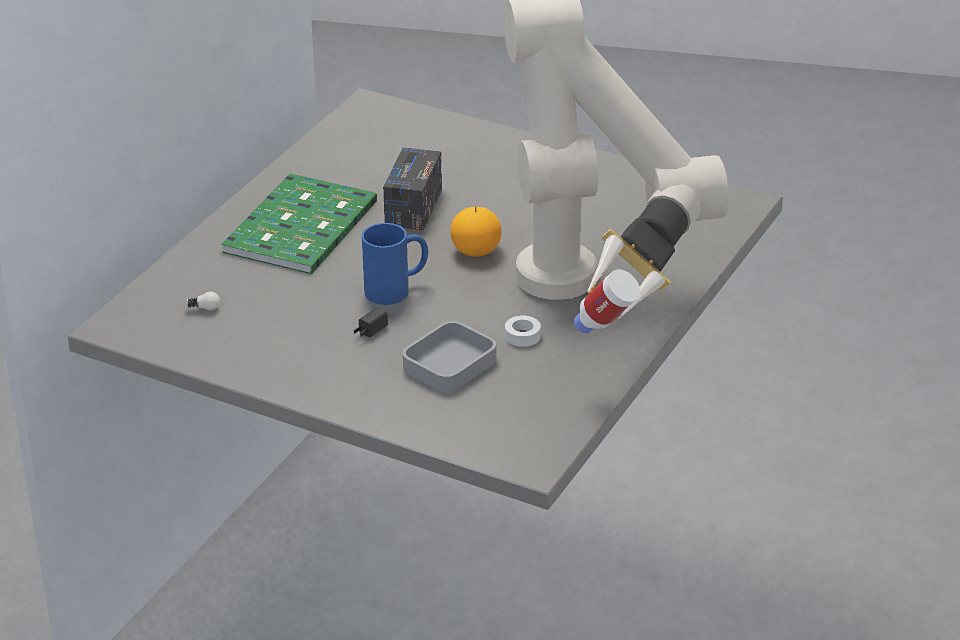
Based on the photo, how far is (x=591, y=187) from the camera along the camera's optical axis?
10.541 feet

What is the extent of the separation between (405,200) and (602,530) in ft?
2.908

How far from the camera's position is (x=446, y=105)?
532.6 cm

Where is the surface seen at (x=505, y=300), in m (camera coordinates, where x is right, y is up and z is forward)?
(0.039, 0.030, 3.304)

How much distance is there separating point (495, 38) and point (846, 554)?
211.2cm

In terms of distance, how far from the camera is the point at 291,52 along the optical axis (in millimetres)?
3807

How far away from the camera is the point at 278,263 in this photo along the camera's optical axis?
11.108 feet

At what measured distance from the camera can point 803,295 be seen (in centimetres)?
464.0

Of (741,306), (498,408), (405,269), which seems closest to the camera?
(498,408)

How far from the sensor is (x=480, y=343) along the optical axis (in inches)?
125.69

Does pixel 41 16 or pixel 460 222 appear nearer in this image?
pixel 41 16

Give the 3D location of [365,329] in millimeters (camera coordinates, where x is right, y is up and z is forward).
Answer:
(-169, -14, 3215)

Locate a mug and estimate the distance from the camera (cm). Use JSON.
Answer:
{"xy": [388, 262], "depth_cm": 325.4}

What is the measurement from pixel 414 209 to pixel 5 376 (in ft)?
4.389

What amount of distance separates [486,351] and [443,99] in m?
2.281

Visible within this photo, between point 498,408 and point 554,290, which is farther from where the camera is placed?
point 554,290

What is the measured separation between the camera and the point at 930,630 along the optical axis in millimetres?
3792

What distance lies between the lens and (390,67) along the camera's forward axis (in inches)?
216.07
